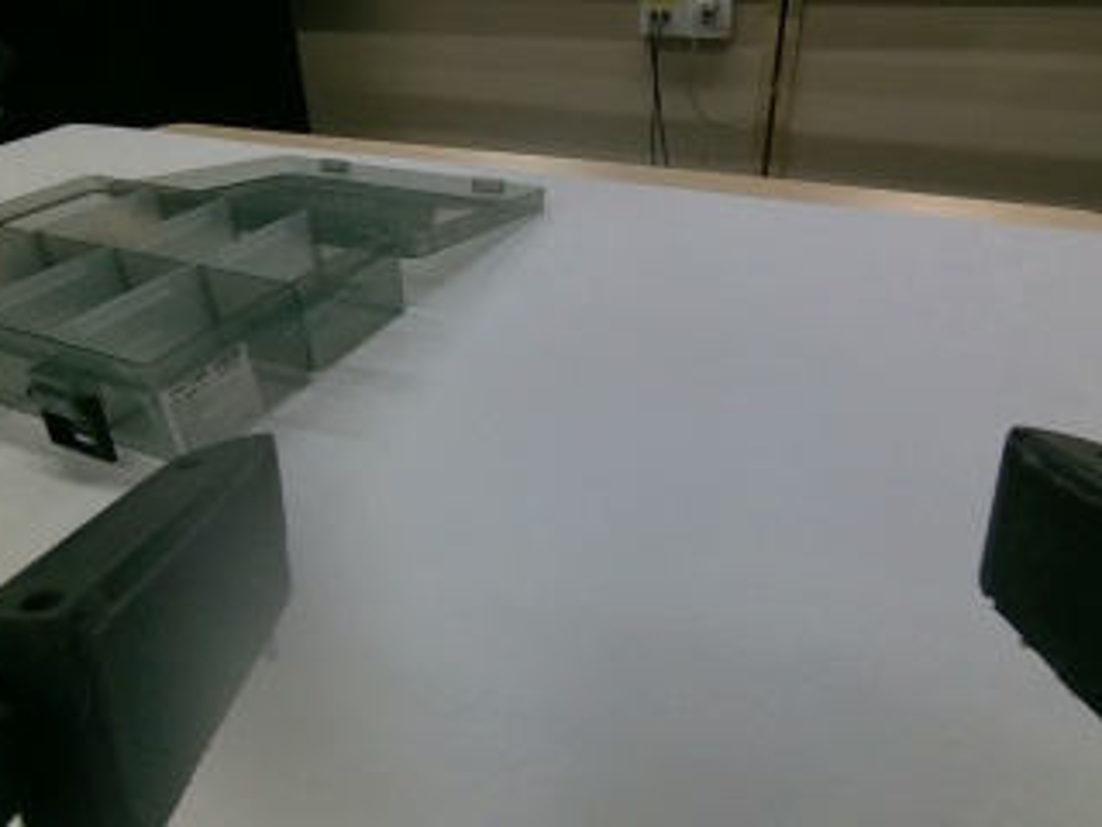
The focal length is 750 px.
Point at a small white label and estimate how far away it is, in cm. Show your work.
Pixel: (211, 404)
Endpoints: (170, 424), (253, 383)
Size in pixels = √((253 − 170)² + (424 − 383)²) = 93 px
Physical size ≈ 3.1 cm
Distance from the camera = focal length × physical size / size in pixels = 750 × 3.1 / 93 = 25.0 cm
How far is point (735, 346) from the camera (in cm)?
30.0
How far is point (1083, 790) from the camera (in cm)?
15.1
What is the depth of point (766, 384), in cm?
27.6
